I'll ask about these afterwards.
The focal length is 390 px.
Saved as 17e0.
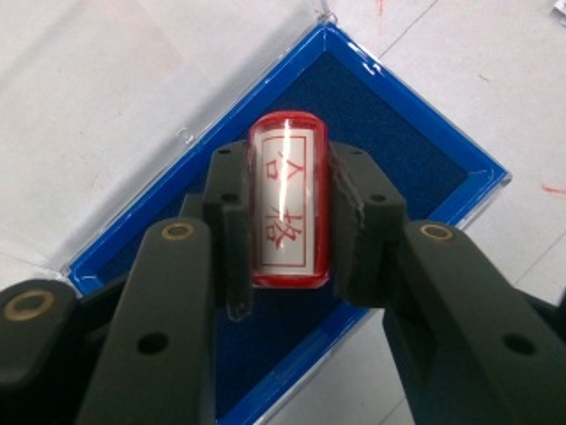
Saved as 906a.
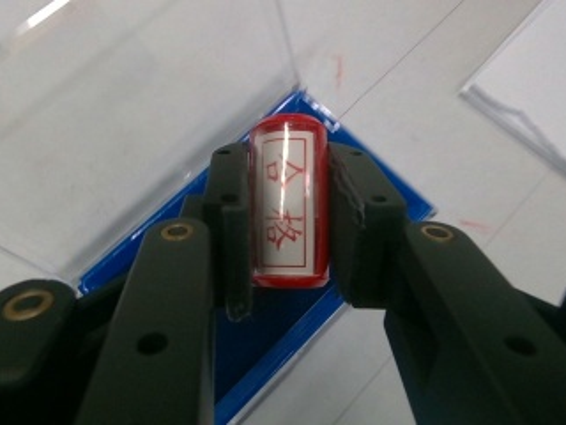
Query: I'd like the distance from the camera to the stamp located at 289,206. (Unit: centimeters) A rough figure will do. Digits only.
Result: 10
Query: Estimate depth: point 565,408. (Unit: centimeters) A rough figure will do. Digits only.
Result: 5
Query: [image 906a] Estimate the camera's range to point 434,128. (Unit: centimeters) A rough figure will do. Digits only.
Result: 20
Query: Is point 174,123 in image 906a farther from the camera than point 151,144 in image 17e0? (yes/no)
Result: yes
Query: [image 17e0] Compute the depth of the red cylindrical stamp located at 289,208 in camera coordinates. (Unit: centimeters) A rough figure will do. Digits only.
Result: 10
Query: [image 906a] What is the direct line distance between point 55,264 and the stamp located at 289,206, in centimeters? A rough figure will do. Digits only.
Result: 13
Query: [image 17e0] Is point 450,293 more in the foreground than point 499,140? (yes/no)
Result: yes
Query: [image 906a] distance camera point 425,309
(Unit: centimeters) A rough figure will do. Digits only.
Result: 7
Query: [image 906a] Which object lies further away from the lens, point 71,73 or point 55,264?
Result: point 71,73
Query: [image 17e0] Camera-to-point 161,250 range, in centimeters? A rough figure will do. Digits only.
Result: 7
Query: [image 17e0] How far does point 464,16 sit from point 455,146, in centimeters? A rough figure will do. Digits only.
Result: 6
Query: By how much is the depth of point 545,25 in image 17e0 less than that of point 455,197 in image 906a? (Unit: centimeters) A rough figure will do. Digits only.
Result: 4
